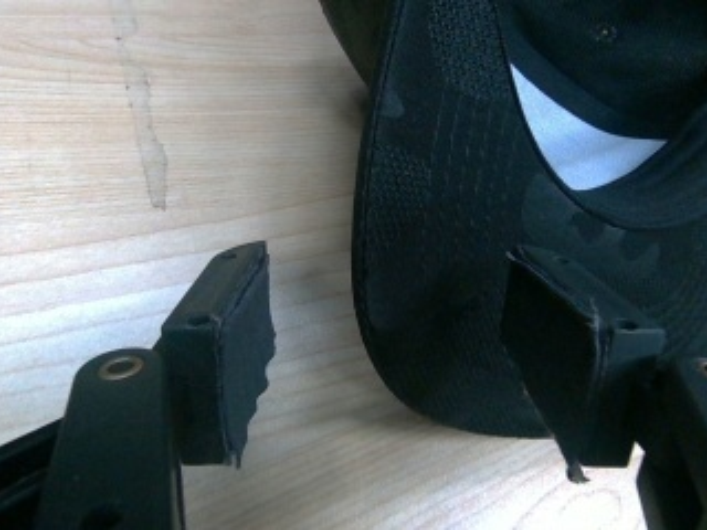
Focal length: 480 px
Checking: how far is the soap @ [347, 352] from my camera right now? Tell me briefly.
The camera can't see the soap from here.
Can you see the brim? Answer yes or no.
yes
